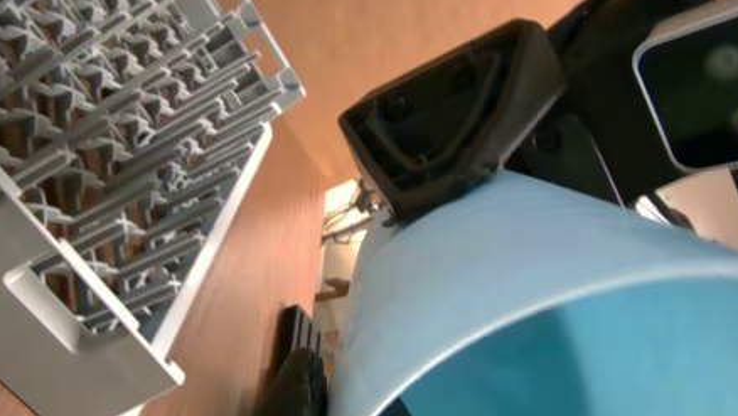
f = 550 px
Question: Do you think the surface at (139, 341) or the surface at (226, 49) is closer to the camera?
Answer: the surface at (139, 341)

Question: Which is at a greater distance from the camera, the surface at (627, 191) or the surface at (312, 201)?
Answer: the surface at (312, 201)

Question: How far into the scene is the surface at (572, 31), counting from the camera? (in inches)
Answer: 8 in

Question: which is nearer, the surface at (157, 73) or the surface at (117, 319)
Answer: the surface at (117, 319)

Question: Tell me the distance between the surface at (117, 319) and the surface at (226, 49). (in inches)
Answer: 17 in

